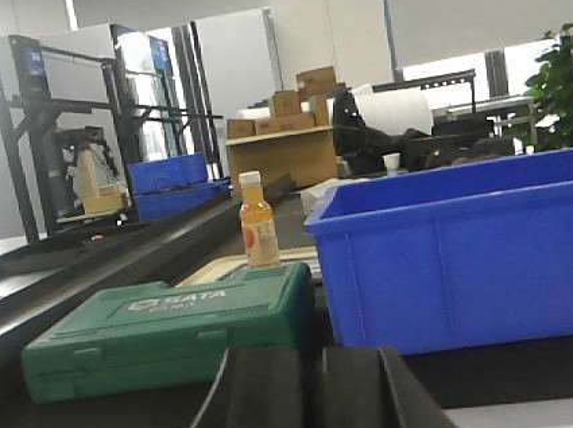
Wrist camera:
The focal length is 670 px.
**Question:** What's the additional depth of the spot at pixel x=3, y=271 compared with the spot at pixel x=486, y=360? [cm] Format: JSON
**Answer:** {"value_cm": 191.6}

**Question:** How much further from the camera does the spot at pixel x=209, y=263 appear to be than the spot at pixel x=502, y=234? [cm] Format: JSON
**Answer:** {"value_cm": 70.0}

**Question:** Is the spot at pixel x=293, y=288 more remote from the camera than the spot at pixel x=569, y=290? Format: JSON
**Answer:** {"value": true}

